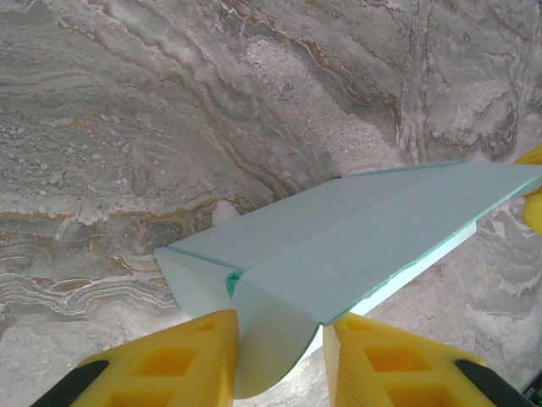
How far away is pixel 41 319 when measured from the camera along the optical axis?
0.16 meters

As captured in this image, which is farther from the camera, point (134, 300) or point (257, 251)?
point (134, 300)

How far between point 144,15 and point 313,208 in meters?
0.15

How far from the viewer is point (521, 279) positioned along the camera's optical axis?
0.43m

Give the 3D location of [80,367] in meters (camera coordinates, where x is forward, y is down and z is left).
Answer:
(0.062, 0.031, 0.037)

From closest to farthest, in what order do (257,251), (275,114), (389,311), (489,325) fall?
(257,251) → (275,114) → (389,311) → (489,325)

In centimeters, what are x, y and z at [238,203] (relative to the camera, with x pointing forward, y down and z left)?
(22.5, -0.1, 2.5)

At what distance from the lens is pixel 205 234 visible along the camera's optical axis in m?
0.20

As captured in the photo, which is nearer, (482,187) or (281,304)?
(281,304)

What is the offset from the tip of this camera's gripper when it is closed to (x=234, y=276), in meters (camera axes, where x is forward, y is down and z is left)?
(0.024, -0.009, 0.016)

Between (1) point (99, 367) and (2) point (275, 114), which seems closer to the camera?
(1) point (99, 367)

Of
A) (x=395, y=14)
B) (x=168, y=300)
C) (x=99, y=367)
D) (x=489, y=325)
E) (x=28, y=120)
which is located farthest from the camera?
(x=489, y=325)

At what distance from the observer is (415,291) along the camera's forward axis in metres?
0.32

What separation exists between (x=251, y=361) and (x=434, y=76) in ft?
1.19

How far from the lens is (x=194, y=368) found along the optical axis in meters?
0.06

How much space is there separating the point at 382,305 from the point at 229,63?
0.764 ft

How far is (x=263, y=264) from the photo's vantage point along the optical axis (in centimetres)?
11.6

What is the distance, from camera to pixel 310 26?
0.27 m

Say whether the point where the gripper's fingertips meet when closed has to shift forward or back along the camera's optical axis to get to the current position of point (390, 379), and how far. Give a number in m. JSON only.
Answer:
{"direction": "back", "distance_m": 0.035}

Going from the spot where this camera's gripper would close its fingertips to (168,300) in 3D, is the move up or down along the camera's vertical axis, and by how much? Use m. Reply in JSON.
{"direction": "down", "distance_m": 0.022}

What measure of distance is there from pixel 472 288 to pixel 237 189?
304 millimetres

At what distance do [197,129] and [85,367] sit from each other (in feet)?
0.56

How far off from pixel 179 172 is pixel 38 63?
9.0cm

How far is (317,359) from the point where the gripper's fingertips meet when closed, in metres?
0.18

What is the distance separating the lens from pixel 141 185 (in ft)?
0.63

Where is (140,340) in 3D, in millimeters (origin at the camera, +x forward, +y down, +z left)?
(72, 30, 29)

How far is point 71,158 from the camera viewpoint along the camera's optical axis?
0.574ft
